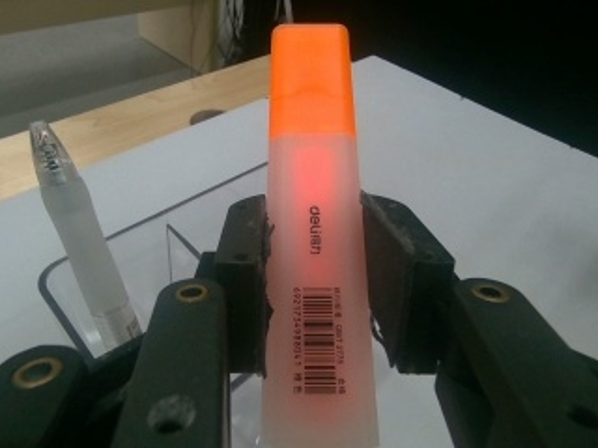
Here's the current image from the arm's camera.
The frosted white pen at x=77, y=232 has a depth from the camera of 10.7 centimetres.
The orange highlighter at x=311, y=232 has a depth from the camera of 9.0 centimetres.
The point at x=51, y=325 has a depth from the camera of 20.2 centimetres.
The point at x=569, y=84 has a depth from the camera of 73.9 centimetres.
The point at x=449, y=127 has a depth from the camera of 44.0 centimetres.
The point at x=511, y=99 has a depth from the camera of 83.6 centimetres.
